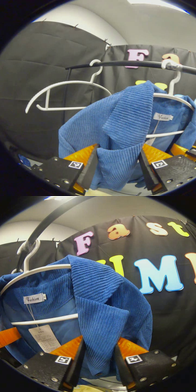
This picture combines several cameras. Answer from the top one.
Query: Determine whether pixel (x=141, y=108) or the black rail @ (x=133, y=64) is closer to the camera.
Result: pixel (x=141, y=108)
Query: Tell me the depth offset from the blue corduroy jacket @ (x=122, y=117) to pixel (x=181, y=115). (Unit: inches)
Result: 0.8 in
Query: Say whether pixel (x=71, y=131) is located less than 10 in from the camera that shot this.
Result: yes
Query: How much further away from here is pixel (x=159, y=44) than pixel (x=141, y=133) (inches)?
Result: 63.1 in
